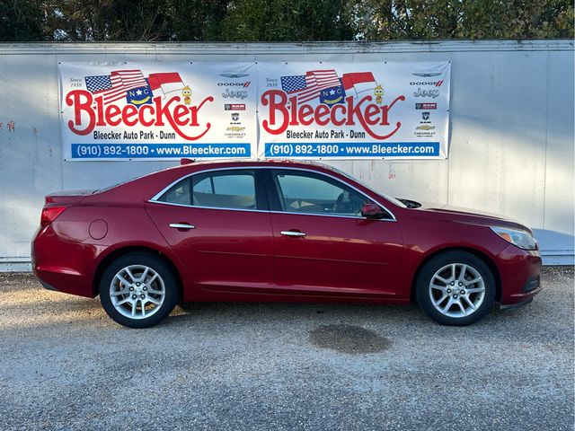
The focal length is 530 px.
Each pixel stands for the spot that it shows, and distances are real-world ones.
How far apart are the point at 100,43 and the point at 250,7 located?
15.4 ft

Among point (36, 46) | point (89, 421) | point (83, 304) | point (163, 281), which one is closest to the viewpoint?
point (89, 421)

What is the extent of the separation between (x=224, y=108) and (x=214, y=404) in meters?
4.79

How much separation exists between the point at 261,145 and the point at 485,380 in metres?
4.56

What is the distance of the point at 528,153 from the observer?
298 inches

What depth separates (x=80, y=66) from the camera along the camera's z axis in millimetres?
7254

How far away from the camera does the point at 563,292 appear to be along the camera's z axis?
20.9 feet

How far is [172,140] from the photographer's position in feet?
24.3

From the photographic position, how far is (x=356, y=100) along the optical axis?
7.46 meters

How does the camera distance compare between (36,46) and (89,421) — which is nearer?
(89,421)

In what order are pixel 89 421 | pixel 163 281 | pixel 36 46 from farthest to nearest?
pixel 36 46 > pixel 163 281 > pixel 89 421

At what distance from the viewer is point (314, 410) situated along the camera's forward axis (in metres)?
3.48

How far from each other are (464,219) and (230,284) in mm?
2325

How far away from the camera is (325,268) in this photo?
4.95m

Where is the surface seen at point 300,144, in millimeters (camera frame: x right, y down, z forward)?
(185, -1013, 7484)

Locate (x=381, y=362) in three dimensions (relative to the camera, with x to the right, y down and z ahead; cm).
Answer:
(76, 119, 427)

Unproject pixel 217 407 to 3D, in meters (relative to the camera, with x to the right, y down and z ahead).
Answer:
(-0.47, 1.29, 3.54)

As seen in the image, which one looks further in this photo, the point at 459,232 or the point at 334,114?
the point at 334,114

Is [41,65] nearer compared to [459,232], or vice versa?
[459,232]

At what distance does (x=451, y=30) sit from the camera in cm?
1241

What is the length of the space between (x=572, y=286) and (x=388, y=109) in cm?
332

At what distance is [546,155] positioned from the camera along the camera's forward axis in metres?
7.60

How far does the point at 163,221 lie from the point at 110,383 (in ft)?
5.21
